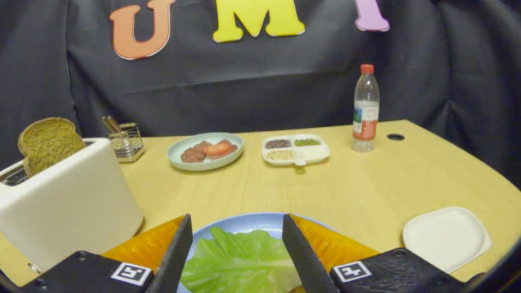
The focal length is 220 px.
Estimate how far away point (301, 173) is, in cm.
43.3
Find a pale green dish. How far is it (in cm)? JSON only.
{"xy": [204, 150], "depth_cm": 56.8}
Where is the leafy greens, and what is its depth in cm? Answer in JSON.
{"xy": [237, 270], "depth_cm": 18.8}
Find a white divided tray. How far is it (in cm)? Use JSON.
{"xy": [295, 149], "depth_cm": 53.0}
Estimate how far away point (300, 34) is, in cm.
74.2
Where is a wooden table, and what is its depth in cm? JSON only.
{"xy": [344, 186], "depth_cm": 35.9}
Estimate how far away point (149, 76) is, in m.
0.811
